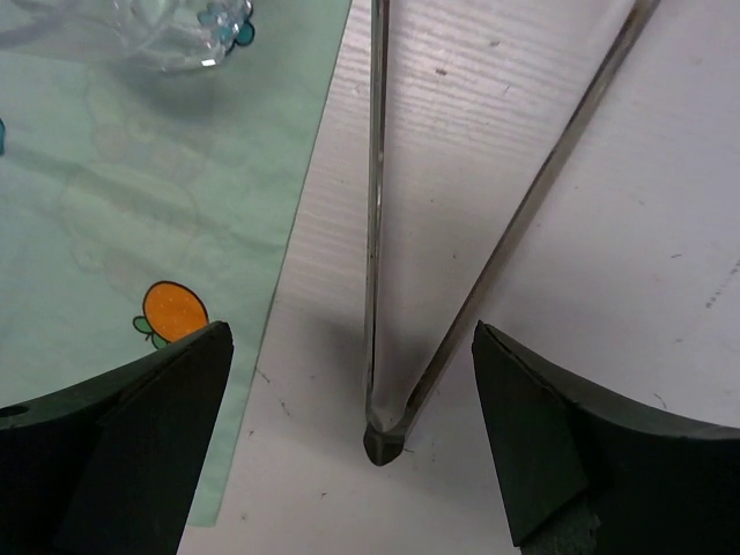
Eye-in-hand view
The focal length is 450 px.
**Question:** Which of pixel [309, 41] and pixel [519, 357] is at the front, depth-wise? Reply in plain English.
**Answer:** Pretty sure it's pixel [519, 357].

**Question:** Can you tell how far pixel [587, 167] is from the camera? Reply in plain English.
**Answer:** 7.0 inches.

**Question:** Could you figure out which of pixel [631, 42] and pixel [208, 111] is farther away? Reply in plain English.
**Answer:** I think pixel [208, 111].

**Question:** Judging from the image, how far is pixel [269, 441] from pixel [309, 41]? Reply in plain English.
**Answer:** Roughly 7.5 inches in a straight line.

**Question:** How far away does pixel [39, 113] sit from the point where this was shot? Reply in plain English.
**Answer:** 8.2 inches.

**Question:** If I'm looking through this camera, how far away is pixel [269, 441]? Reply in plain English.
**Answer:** I'd estimate 9.3 inches.

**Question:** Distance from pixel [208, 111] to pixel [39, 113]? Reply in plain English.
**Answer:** ~3.3 inches

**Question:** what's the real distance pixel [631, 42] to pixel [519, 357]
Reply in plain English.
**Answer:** Looks like 5.3 inches.

